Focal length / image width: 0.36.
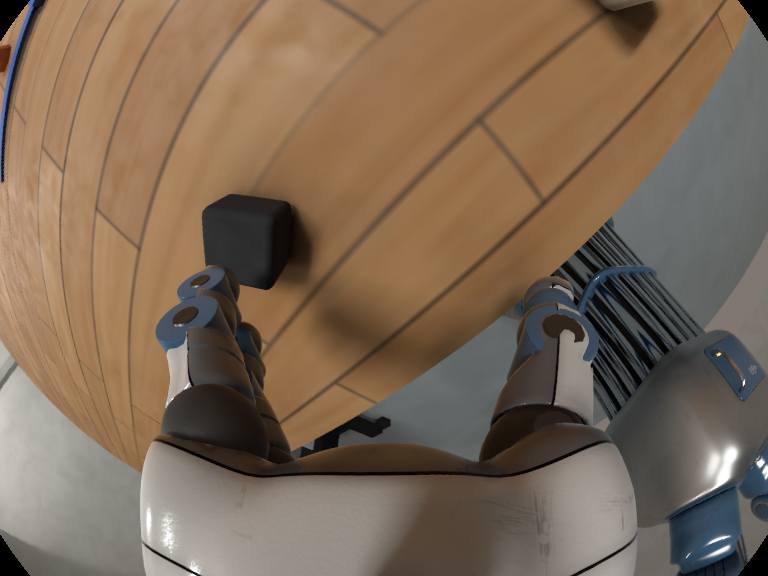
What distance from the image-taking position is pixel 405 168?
0.466ft

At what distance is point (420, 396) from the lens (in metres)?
1.507

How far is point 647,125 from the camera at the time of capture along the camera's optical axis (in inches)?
4.29

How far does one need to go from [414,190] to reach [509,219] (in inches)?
2.49

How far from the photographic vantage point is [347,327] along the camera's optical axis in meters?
0.202

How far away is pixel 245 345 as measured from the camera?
0.336 ft

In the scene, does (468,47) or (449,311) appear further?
(449,311)

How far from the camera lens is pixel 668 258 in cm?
100.4

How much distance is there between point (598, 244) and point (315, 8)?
2.614 ft

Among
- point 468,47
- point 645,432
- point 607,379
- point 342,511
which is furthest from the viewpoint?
point 607,379

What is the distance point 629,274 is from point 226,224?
31.12 inches

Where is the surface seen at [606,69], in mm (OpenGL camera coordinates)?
(145, 142, -95)

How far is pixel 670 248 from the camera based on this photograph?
3.178 feet

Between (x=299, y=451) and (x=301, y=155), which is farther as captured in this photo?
(x=299, y=451)

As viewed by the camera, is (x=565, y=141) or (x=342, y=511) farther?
(x=565, y=141)

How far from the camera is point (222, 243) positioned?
0.127 metres

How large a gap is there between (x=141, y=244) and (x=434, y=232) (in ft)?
0.748

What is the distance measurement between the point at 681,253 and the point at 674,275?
0.529ft

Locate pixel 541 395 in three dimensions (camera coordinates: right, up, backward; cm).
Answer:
(3.7, -2.5, -5.4)

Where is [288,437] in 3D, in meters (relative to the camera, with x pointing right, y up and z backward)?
(-0.124, -0.194, -0.306)

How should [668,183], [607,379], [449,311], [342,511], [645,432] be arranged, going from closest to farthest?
1. [342,511]
2. [449,311]
3. [645,432]
4. [607,379]
5. [668,183]

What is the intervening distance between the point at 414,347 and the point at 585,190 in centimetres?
17.4

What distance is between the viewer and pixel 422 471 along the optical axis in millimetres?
30
